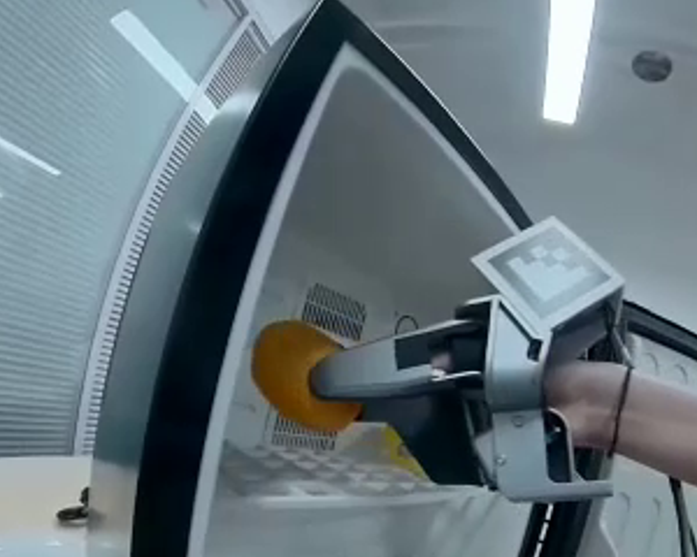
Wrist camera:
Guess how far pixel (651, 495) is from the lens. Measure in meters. 0.290 meters
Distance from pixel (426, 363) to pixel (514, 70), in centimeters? 329.3 centimeters
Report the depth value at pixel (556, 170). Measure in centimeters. 309.2 centimeters
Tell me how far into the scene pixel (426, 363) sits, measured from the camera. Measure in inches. 7.2 inches
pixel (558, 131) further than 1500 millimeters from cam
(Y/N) Y
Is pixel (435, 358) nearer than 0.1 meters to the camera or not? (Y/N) N
